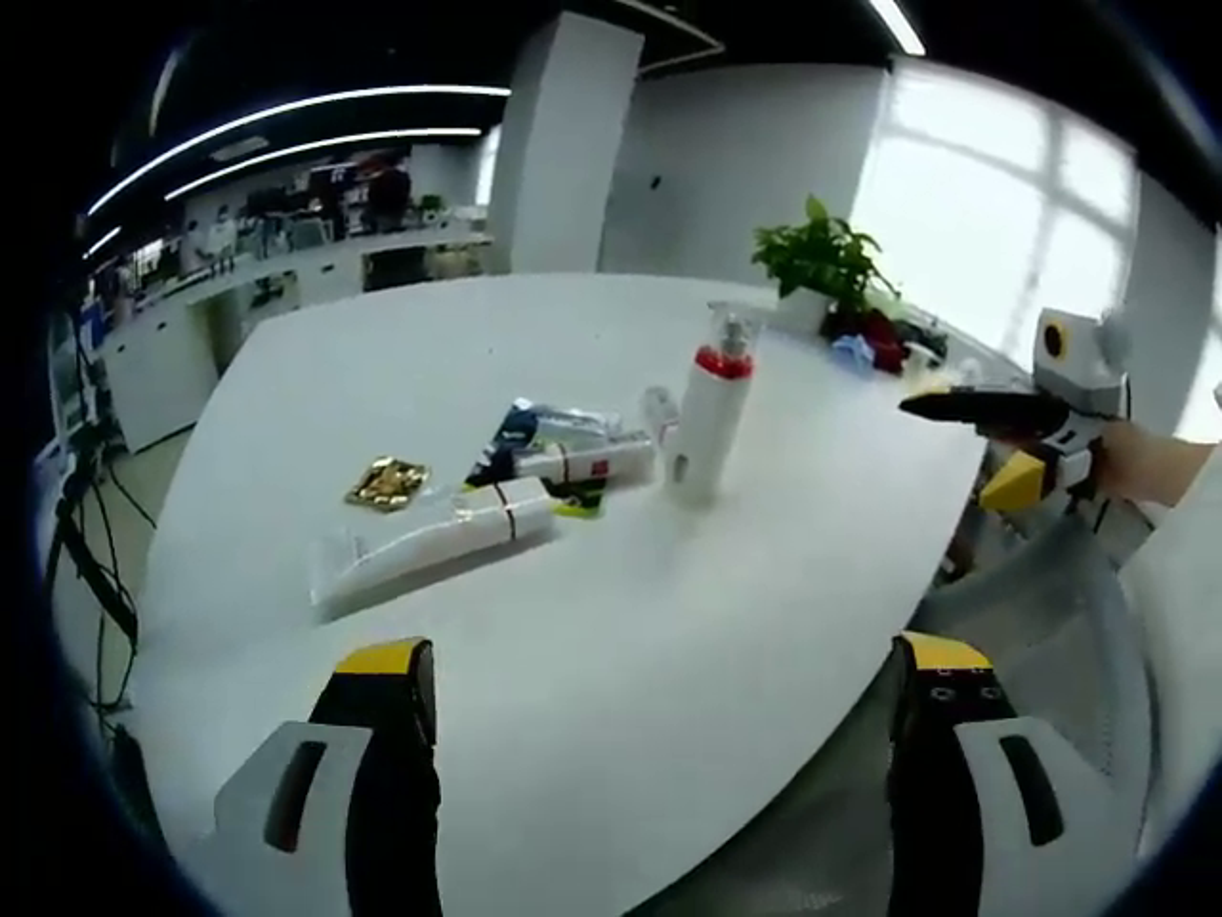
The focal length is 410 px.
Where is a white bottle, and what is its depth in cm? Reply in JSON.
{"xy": [718, 383], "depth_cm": 28.4}
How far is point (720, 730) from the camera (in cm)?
19.2
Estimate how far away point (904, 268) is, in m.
1.708
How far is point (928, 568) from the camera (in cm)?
32.8
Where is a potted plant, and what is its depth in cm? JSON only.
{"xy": [821, 266], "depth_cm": 83.5}
